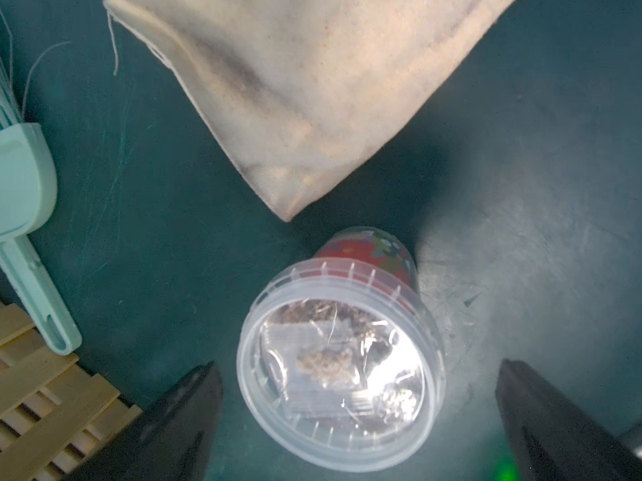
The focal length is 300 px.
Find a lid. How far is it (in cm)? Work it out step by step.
Pixel: (341, 374)
Edge pixels: (244, 324), (441, 404)
Apparent size = √((441 - 244)² + (404 - 324)²) = 213 px
Real size ≈ 6.7 cm
Distance from the camera = focal length × real size / apparent size = 300 × 6.7 / 213 = 9.4 cm
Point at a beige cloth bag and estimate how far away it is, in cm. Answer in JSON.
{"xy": [308, 53], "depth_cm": 12.7}
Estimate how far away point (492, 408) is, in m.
0.170
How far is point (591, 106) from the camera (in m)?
0.125
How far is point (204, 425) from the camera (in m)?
0.091
